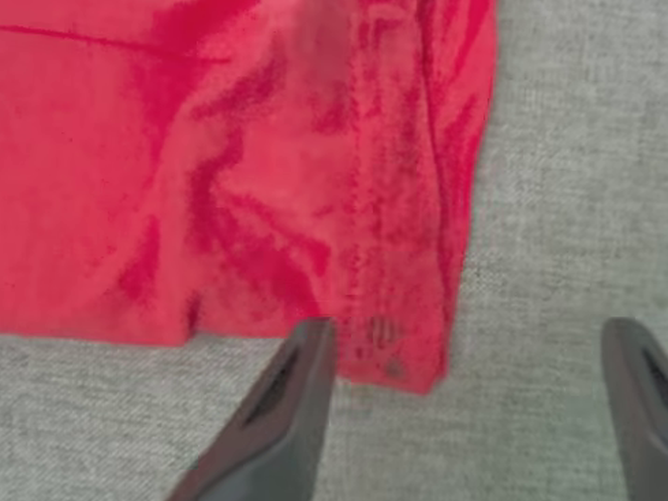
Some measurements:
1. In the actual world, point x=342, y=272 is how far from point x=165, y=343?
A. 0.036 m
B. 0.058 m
A
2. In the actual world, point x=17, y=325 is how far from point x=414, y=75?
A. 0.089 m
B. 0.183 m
A
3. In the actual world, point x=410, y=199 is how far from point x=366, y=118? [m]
0.018 m
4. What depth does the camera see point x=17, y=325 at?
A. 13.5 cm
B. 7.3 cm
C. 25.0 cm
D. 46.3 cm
A
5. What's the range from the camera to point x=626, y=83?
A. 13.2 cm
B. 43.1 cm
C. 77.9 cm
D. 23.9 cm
A
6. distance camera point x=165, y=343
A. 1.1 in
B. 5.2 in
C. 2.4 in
B
